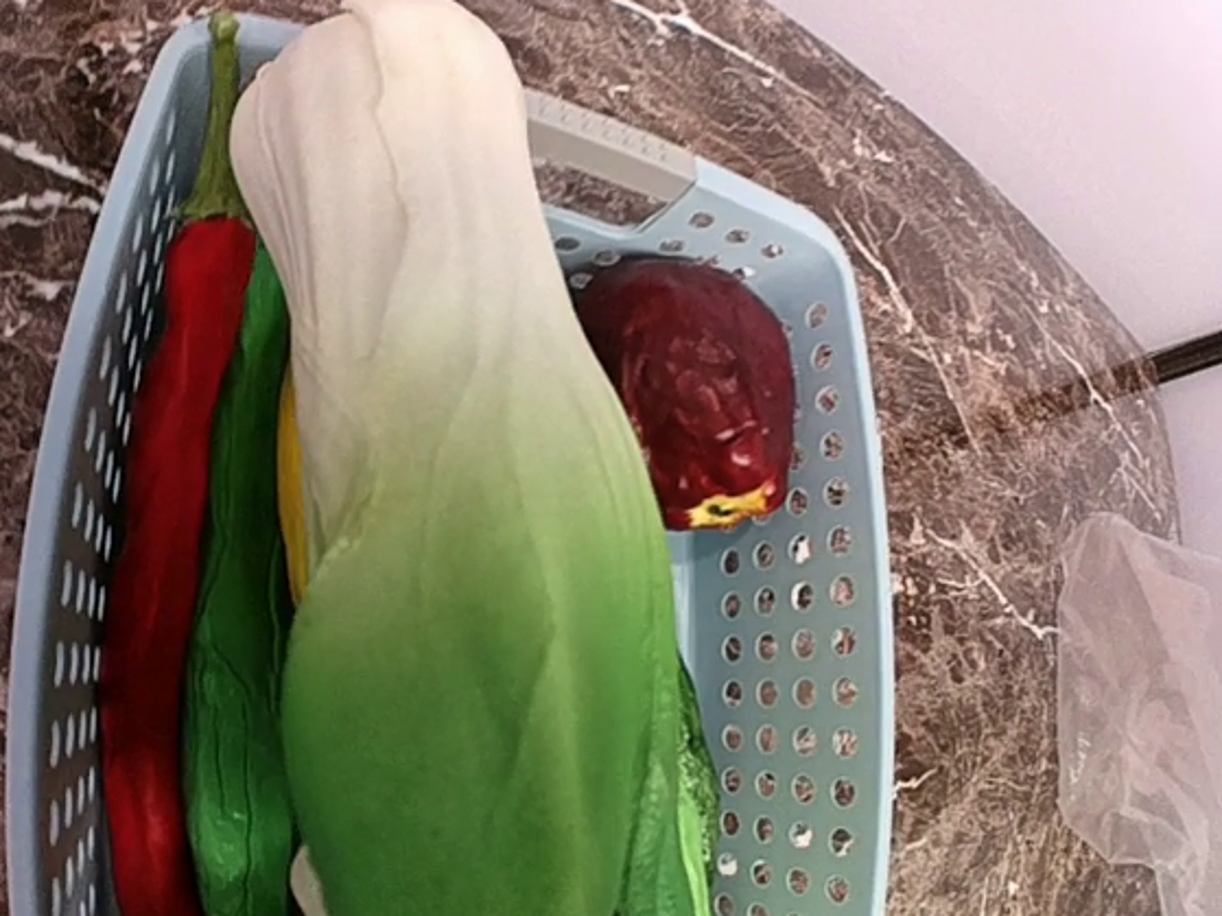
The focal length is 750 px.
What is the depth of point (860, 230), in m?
0.374
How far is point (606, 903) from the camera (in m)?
0.067
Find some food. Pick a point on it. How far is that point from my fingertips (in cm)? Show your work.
Where the fingertips would meet: pixel (526, 896), depth ~ 9.2 cm
Food: pixel (689, 344), depth ~ 19.8 cm
Ahead = object depth - fingertip depth = 19.8 - 9.2 = 10.6 cm
Right of the fingertips ~ 4.7 cm
Down from the fingertips ~ -9.6 cm
Distance = sqrt(ahead**2 + right**2 + down**2) = sqrt(10.6**2 + 4.7**2 + (-9.6)**2) = 15.1 cm
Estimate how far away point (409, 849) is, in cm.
6.6
